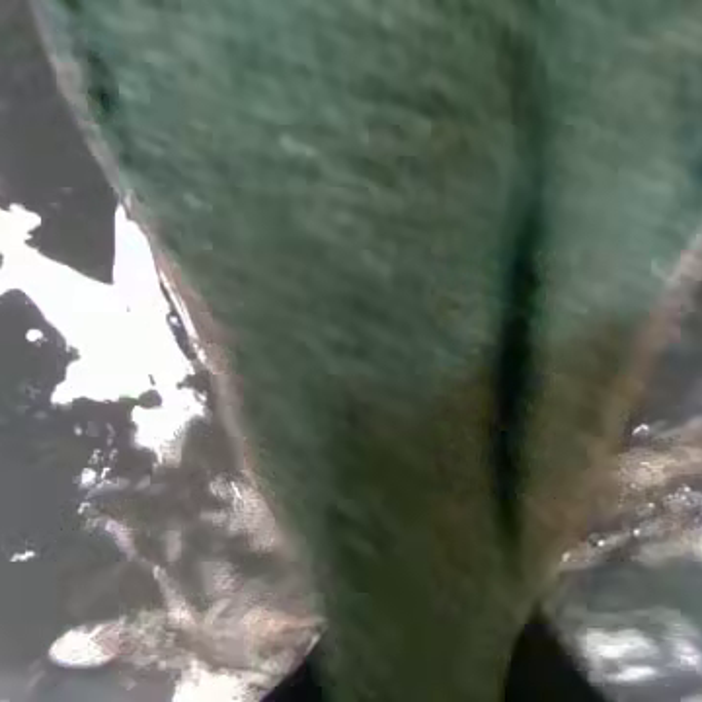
- To point the jaws dead-on at the green sponge at [431, 293], how much should they move horizontally and vertically in the gripper's frame in cm? No need to be exact.
- right by 0 centimetres, up by 5 centimetres
